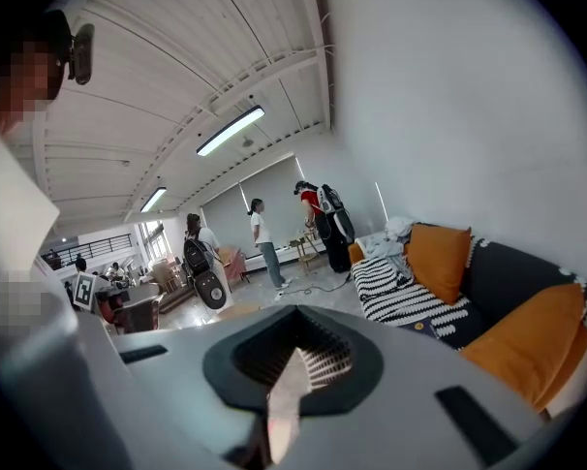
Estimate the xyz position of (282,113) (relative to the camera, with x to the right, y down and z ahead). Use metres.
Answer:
(-0.209, -2.139, 2.156)

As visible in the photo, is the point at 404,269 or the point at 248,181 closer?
the point at 404,269

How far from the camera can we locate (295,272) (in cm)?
279.5

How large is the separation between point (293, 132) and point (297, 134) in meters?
0.146

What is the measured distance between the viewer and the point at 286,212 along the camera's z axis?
3.488 metres

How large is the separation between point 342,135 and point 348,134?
415 millimetres

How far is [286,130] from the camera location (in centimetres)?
275.7

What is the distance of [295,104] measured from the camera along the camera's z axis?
1991mm

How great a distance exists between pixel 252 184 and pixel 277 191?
0.747m

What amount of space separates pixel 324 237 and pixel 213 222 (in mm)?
3480

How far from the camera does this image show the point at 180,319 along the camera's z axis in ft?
7.443

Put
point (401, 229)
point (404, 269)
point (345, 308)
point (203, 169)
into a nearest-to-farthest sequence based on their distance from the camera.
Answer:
point (404, 269) → point (401, 229) → point (345, 308) → point (203, 169)

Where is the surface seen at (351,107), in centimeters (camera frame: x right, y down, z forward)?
(72.0, -162.1, 142.7)

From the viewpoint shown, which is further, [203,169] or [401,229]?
[203,169]

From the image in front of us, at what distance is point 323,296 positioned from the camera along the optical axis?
170.1 centimetres

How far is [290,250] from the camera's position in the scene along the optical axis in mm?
3507

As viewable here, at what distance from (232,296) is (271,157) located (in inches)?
125.58

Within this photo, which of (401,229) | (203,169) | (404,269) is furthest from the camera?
(203,169)

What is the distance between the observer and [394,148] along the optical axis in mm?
1016

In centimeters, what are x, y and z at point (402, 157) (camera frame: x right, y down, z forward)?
(90.0, -64.3, 96.0)

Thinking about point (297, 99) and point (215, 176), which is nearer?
point (297, 99)

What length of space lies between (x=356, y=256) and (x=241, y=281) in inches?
112.97

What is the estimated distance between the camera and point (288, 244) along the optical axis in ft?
11.755
